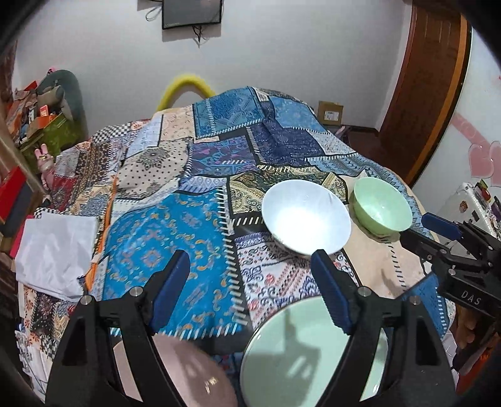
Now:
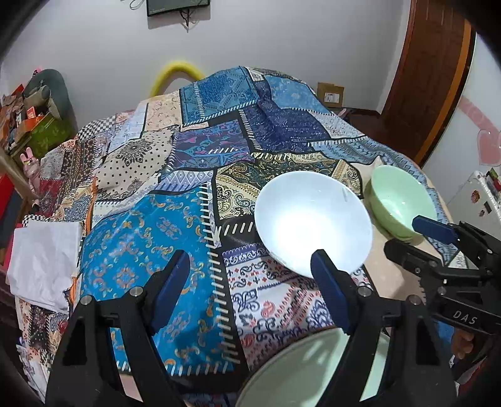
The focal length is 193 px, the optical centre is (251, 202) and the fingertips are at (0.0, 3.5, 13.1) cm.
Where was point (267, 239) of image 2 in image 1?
[273, 229]
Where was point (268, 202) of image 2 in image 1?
[272, 202]
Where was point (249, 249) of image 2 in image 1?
[256, 236]
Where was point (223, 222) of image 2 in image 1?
[236, 216]
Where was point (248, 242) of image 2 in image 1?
[255, 231]
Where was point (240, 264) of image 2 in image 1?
[249, 247]
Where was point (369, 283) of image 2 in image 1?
[350, 267]
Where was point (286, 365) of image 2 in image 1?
[283, 324]
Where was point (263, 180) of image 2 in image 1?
[267, 186]
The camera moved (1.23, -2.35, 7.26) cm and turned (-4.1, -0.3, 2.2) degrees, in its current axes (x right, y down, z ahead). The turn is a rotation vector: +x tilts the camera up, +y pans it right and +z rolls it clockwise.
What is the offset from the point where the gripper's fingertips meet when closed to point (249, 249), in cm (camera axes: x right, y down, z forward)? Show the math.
In image 1: (256, 236)
Lens distortion: small
Without the rotation = (256, 236) rotated by (4.1, 0.3, -2.2) degrees = (258, 222)
Parallax in y = 222 − 249 = -27 px
Pixels from centre = 222 − 202 = 20 px
Depth = (focal length × move down − pixels from centre × move ahead) / parallax = (193 × (-2.35) − 20 × 7.26) / (-27) = (-453.55 − 145.2) / (-27) = -598.75 / (-27) = 22.2 cm
Right of the camera = (x − centre x) × depth / focal length = (249 − 251) × 22.2 / 193 = -0.2 cm
Down from the camera = (y − centre y) × depth / focal length = (249 − 202) × 22.2 / 193 = 5.4 cm
From the fingertips = (right, down, depth) − fingertips = (-0.2, 5.4, 22.2) − (0.0, 3.5, 13.1) = (-0.2, 1.9, 9.1) cm
Is that point where the fingertips would close? no
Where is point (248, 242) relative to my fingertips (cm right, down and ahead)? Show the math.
In image 1: (255, 231)
Lens distortion: small
Without the rotation = (255, 231) rotated by (4.1, 0.3, -2.2) degrees = (257, 217)
Parallax in y = 217 − 242 = -25 px
Pixels from centre = 217 − 202 = 15 px
Depth = (focal length × move down − pixels from centre × move ahead) / parallax = (193 × (-2.35) − 15 × 7.26) / (-25) = (-453.55 − 108.9) / (-25) = -562.45 / (-25) = 22.5 cm
Right of the camera = (x − centre x) × depth / focal length = (248 − 251) × 22.5 / 193 = -0.3 cm
Down from the camera = (y − centre y) × depth / focal length = (242 − 202) × 22.5 / 193 = 4.7 cm
From the fingertips = (right, down, depth) − fingertips = (-0.3, 4.7, 22.5) − (0.0, 3.5, 13.1) = (-0.3, 1.2, 9.4) cm
Is that point where the fingertips would close? no
